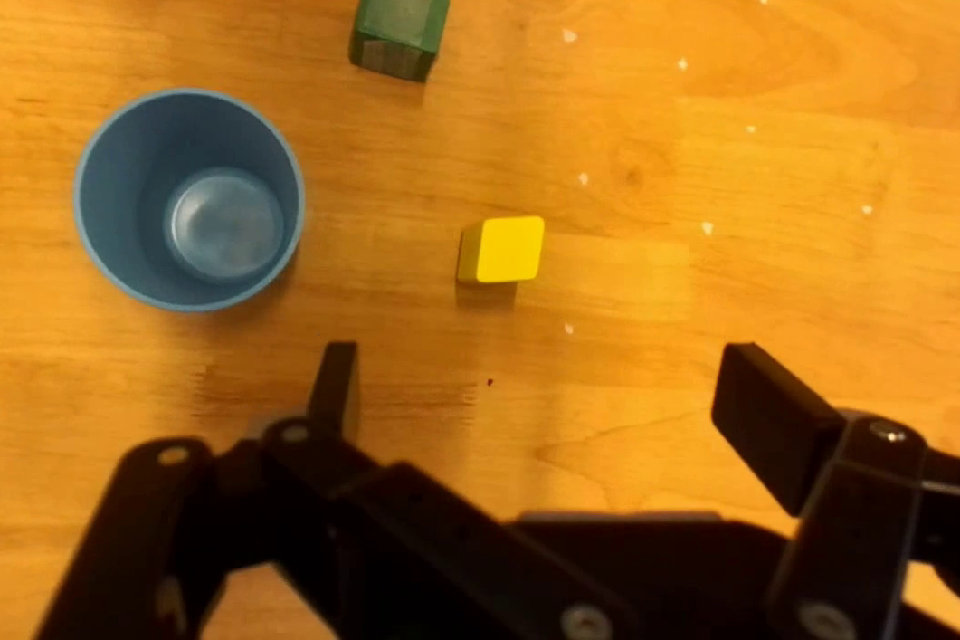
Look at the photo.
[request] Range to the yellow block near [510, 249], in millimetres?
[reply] Approximately 304 millimetres.
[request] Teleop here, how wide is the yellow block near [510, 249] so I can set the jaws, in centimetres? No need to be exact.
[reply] Roughly 4 centimetres.
